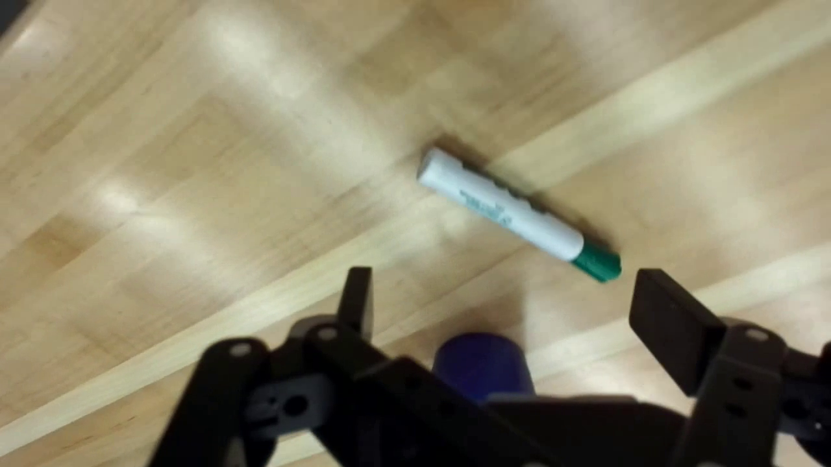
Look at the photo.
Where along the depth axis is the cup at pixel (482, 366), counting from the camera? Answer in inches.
~11.0 in

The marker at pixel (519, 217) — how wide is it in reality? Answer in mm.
~17 mm

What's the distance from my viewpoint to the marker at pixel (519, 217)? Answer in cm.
~23.8 cm

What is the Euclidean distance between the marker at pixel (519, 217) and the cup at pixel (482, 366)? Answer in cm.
~9.6 cm

